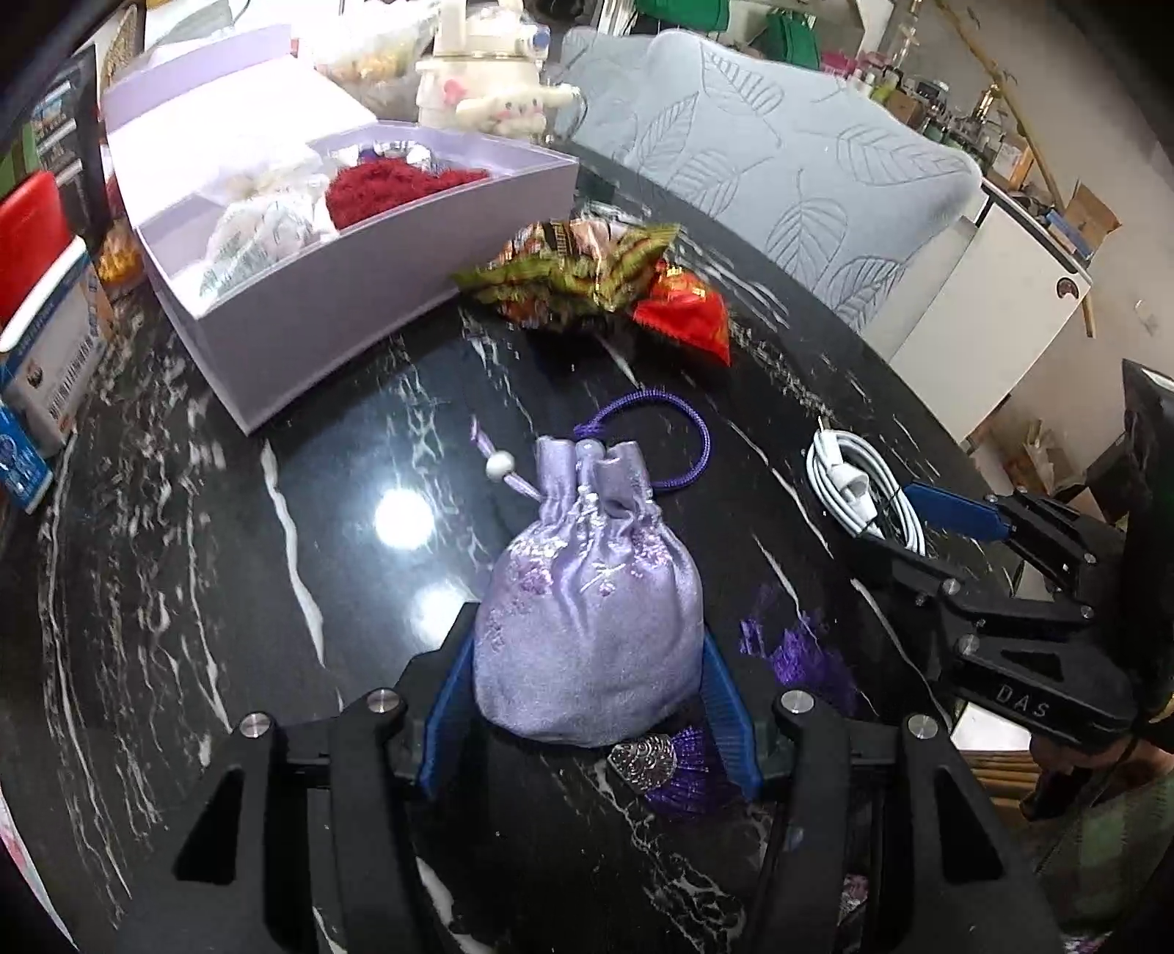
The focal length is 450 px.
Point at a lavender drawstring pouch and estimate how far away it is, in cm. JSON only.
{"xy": [588, 627], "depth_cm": 8.7}
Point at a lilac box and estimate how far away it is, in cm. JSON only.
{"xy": [279, 332], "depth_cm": 13.3}
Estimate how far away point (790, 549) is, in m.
0.159
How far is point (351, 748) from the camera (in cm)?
6.1
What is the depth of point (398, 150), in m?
0.223
